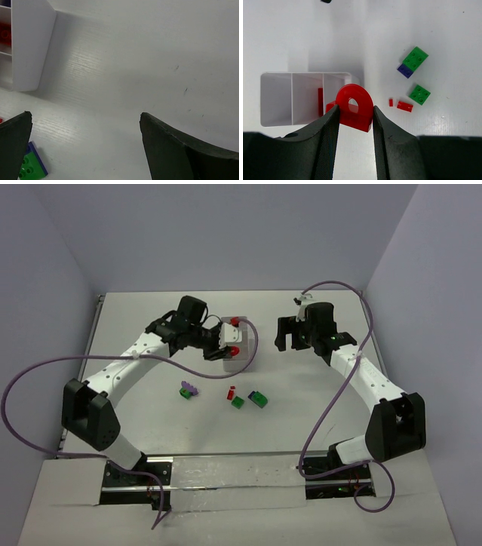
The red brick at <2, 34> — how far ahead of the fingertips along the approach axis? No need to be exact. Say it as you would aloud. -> one hundred ninety-one millimetres
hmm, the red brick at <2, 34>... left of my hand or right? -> left
